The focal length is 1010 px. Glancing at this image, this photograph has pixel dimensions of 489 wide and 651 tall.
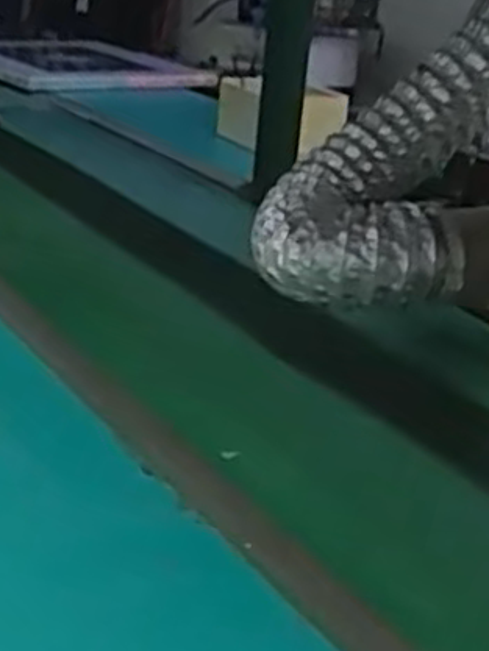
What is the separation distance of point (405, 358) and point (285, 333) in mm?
113

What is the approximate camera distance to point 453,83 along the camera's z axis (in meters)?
0.828

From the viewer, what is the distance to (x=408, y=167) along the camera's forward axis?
2.705 ft

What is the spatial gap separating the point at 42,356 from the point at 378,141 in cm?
31.8

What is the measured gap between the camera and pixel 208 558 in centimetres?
56.4

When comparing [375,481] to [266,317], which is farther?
[266,317]

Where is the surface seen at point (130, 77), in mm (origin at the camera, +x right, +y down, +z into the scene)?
(-221, -481, 2015)

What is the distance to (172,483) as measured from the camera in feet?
2.046

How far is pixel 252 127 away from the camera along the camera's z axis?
151.3 centimetres

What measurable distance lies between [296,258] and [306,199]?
0.060m

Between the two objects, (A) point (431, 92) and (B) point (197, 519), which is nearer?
(B) point (197, 519)

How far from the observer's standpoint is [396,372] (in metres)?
0.843

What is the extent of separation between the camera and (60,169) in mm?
1381

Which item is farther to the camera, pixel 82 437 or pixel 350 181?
pixel 350 181

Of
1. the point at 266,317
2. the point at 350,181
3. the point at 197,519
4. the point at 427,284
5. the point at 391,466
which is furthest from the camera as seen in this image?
the point at 266,317

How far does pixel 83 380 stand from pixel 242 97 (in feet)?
2.876

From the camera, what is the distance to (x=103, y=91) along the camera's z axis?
198.7 centimetres

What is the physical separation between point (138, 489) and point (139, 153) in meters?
0.926

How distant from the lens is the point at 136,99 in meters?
1.928

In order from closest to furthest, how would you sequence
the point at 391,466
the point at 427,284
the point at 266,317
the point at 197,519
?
the point at 197,519, the point at 391,466, the point at 427,284, the point at 266,317

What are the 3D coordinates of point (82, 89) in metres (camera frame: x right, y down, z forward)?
(-0.313, -0.453, 2.000)

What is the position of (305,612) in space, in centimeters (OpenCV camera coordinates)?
(3.2, 14.9, 51.7)

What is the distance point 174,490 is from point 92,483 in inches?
2.16
